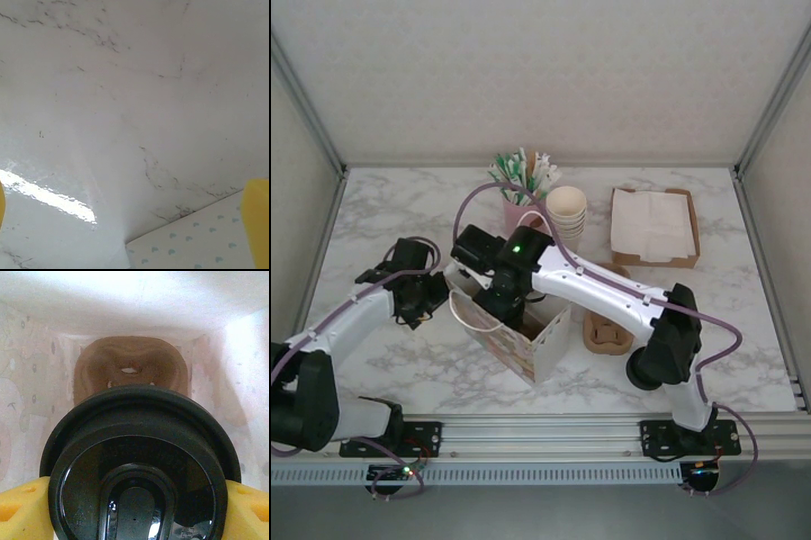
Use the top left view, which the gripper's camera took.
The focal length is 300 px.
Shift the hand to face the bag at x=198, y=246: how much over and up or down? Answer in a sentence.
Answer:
To center the bag at x=198, y=246 on the tool axis, the gripper moves 0.040 m right and 0.073 m down.
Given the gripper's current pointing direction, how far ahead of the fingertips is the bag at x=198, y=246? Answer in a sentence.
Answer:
The along-axis distance from the fingertips to the bag at x=198, y=246 works out to 0.033 m.
